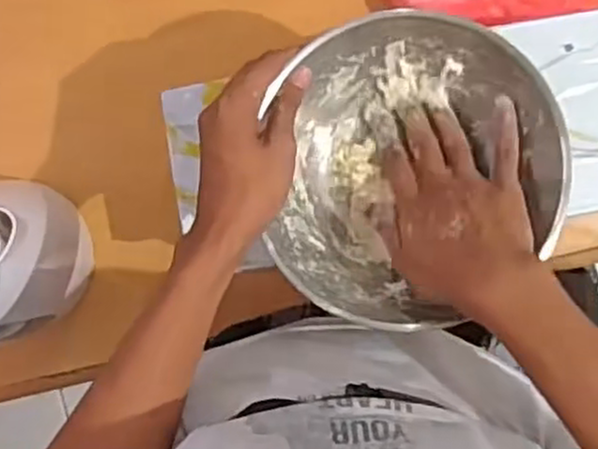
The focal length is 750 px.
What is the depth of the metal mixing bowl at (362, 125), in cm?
55.9
